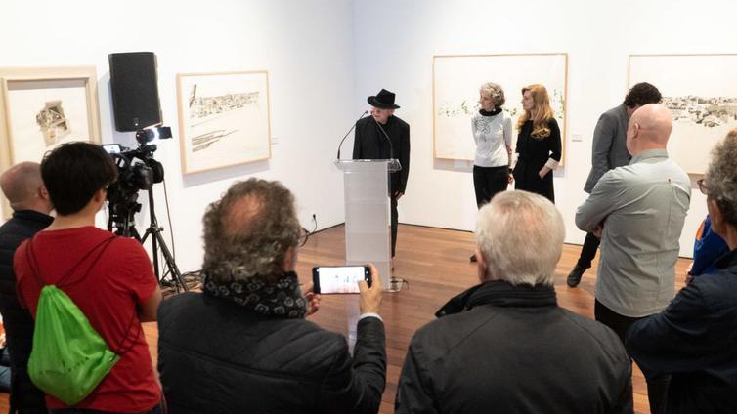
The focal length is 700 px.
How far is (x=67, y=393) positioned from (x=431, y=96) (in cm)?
667

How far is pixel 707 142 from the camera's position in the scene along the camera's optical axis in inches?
264

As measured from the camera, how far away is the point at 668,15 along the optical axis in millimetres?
6687

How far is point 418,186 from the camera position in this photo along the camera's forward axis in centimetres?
855

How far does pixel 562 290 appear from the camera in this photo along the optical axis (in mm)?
5930

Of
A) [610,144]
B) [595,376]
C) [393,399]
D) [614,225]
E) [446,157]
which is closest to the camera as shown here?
[595,376]

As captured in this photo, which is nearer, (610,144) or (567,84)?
(610,144)

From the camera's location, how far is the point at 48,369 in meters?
1.97

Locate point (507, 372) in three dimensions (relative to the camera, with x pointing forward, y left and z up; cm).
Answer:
(154, -31, -37)

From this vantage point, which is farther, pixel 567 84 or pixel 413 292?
pixel 567 84

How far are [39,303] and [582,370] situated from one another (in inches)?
58.9

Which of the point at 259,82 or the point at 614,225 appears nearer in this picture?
the point at 614,225

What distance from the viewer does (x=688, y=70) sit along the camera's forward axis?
6.65 meters

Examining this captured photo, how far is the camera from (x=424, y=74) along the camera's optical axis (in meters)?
8.22

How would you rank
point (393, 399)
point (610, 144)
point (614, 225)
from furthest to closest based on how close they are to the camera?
point (610, 144)
point (393, 399)
point (614, 225)

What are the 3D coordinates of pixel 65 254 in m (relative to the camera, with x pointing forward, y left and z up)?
(2.08, 0.90, -0.14)

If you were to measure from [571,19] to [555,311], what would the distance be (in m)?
6.17

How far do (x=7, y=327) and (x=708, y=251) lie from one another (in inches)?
100

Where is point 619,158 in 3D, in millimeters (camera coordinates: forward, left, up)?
(5234, -1872, 361)

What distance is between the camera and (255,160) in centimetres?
735

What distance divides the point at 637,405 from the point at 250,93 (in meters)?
4.80

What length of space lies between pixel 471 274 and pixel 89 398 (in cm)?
471

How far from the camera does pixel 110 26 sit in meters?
5.69
